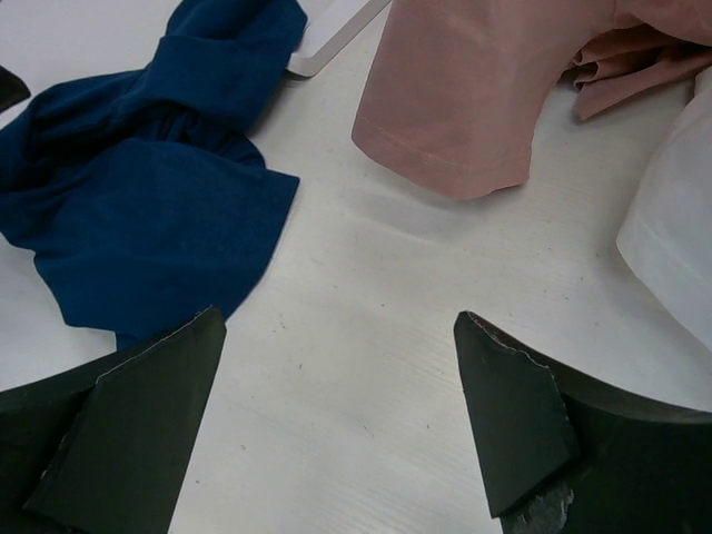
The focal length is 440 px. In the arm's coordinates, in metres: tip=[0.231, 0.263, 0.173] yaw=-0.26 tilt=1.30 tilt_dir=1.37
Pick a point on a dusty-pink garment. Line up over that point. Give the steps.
Dusty-pink garment: pixel (465, 71)
Going straight down, the gripper lands at: (396, 390)
Gap right in the image ≈ 0.054 m
Gap up in the image ≈ 0.119 m
Image right, in the arm's axes = (cos(yaw), sin(yaw)) = (cos(-0.26), sin(-0.26)) = (0.966, -0.257)
Image up, in the arm's axes = (-sin(yaw), cos(yaw)) = (0.257, 0.966)
Move = gap right × image right + gap up × image up = 0.054 × (0.966, -0.257) + 0.119 × (0.257, 0.966) = (0.083, 0.101) m
New position = tip + move = (0.231, 0.263) + (0.083, 0.101) = (0.314, 0.364) m
Distance to move = √(0.083² + 0.101²) = 0.131 m
Already lined up (within 0.02 m)? 0.131 ≥ 0.02, so no
